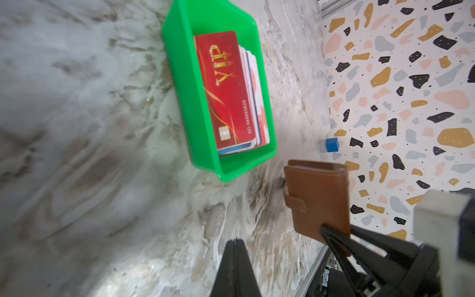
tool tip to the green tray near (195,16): 16.1 centimeters
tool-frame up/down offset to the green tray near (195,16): up 12.1 centimeters
